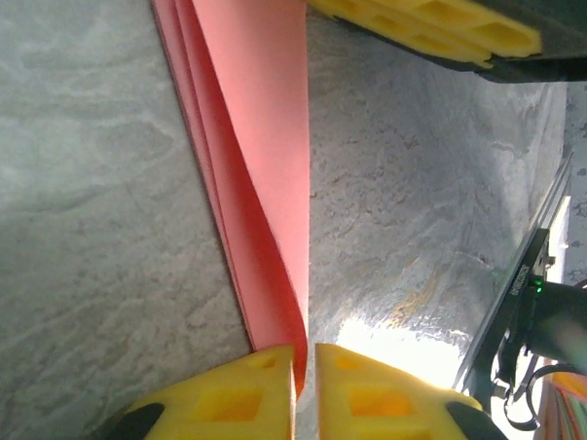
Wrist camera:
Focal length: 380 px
(1) So how far away from us is the layered paper at column 263, row 133 in this picture? In cm, please. No need to be exact. Tell me briefly.
Solution: That's 8 centimetres.
(2) Which is nearer in depth, the point at column 300, row 7 or the point at column 25, row 57? Tell me briefly.
Solution: The point at column 25, row 57 is nearer the lens.
(3) Depth estimate for the point at column 162, row 186, please. In cm, please. No need to be exact. Tell me briefly.
Solution: It's roughly 7 centimetres from the lens.
(4) Compute the depth of the point at column 499, row 32 in camera coordinates. In cm, please. No need to be exact. Tell me briefly.
Solution: The depth is 7 centimetres.
(5) Not the pixel distance, the real one: how far is the point at column 25, row 57 from the layered paper at column 263, row 133? In cm, please. No need to be exact. Tell me briefly.
Solution: Roughly 4 centimetres.
(6) Compute the depth of the point at column 333, row 185 in camera coordinates. In cm, please. No need to be exact. Tell me briefly.
Solution: Looks like 11 centimetres.
(7) Which one is deeper in the image, the point at column 355, row 200 or the point at column 169, row 49? Tell me briefly.
Solution: The more distant is the point at column 355, row 200.
(8) Can you estimate how far the point at column 300, row 7 is from the point at column 499, row 32? In cm, please. No need to be exact. Tell me briefly.
Solution: approx 4 centimetres
